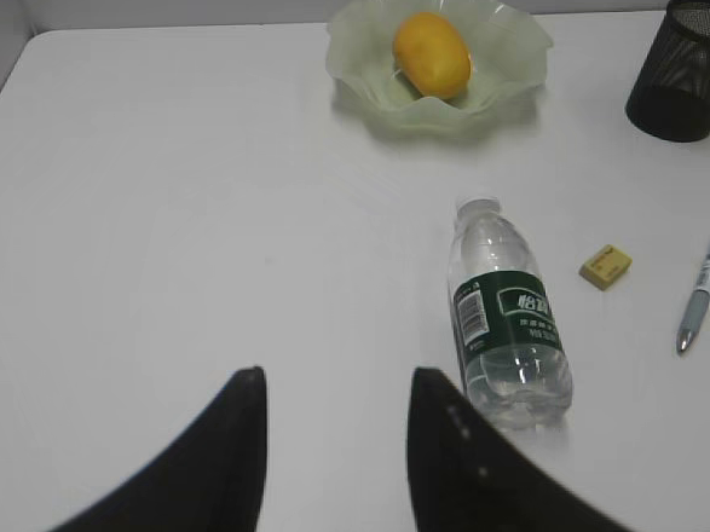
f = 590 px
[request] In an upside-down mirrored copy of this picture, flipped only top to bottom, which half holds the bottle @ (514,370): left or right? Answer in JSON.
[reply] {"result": "right"}
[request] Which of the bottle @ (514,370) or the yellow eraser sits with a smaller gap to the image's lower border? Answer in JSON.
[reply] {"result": "the bottle"}
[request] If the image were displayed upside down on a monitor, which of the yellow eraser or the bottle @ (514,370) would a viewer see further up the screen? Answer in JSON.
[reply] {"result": "the bottle"}
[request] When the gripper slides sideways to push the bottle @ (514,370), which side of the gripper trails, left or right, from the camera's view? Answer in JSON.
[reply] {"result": "left"}
